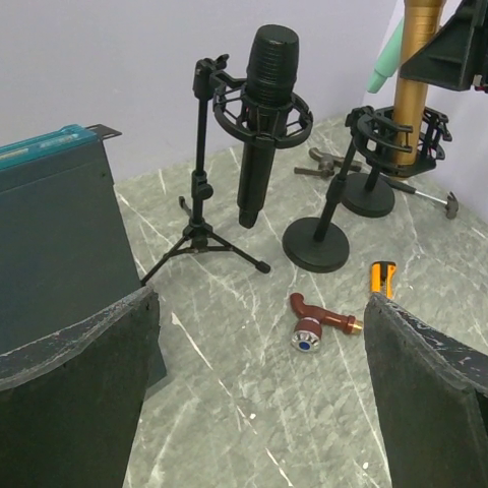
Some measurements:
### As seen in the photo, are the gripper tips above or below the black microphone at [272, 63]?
below

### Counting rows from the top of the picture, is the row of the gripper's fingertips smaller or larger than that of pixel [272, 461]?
smaller

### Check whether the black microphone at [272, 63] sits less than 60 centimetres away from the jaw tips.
yes

